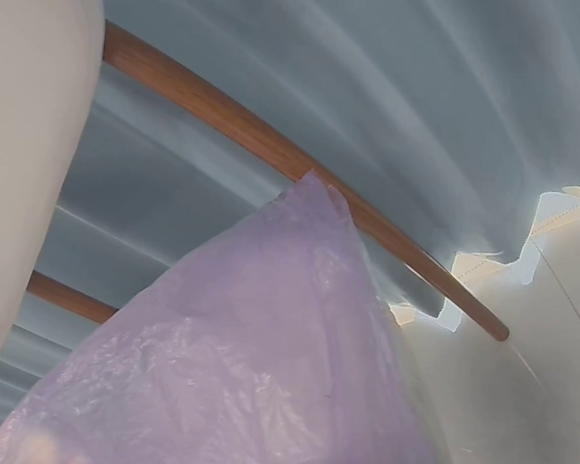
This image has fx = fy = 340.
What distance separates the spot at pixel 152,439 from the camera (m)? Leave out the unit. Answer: 0.130
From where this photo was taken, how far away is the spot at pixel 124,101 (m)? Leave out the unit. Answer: 0.415
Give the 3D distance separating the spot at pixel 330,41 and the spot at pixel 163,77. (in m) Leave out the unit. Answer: 0.174
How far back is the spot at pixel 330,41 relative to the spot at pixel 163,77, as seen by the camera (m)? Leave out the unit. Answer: 0.085
